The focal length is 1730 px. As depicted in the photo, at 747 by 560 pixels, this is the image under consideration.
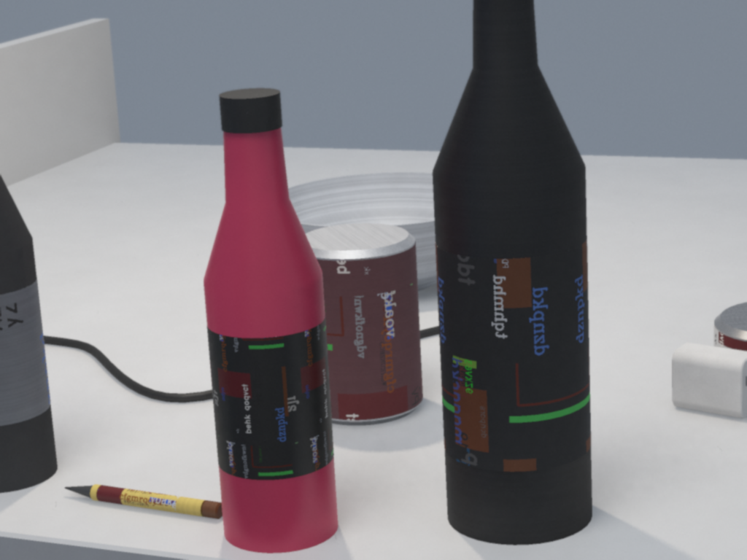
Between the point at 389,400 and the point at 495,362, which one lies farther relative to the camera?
the point at 389,400

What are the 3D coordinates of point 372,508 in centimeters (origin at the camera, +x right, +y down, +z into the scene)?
(-0.1, 12.3, 92.8)

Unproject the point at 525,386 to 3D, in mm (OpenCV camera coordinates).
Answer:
(75, 52, 851)

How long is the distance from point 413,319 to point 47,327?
355 millimetres

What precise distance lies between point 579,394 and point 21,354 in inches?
12.39

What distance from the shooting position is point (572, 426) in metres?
0.867

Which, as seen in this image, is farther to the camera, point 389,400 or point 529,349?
point 389,400

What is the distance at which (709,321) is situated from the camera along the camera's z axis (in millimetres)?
1214

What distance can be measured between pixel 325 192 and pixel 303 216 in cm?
3.2

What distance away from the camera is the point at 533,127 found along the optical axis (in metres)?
0.829

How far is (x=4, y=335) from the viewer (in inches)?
37.60

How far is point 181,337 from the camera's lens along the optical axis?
1243 millimetres

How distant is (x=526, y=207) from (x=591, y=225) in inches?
26.53

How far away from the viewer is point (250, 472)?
2.855ft

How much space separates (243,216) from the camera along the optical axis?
846 millimetres

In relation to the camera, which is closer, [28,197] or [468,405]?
[468,405]

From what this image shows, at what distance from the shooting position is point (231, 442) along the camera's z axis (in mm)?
872
